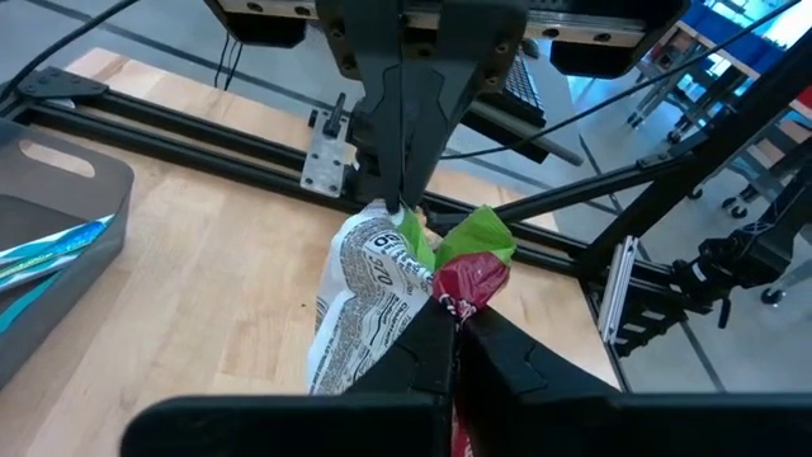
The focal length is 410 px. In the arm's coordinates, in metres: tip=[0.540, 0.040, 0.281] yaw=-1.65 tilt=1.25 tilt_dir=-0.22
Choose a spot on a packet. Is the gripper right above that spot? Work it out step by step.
Packet: at (374, 292)
Spot straight below the gripper: (447, 304)
Gap right in the image ≈ -0.015 m
Gap up in the image ≈ 0.015 m
Image right, in the arm's axes = (cos(yaw), sin(yaw)) = (cos(-1.65), sin(-1.65)) = (-0.079, -0.997)
Image up, in the arm's axes = (-sin(yaw), cos(yaw)) = (0.997, -0.079)
Move = gap right × image right + gap up × image up = -0.015 × (-0.079, -0.997) + 0.015 × (0.997, -0.079) = (0.016, 0.014) m
Goal = tip + move = (0.540, 0.040) + (0.016, 0.014) = (0.556, 0.054) m
Length of the move = √(0.016² + 0.014²) = 0.021 m
Lined up (within 0.02 m)? 0.021 ≥ 0.02, so no
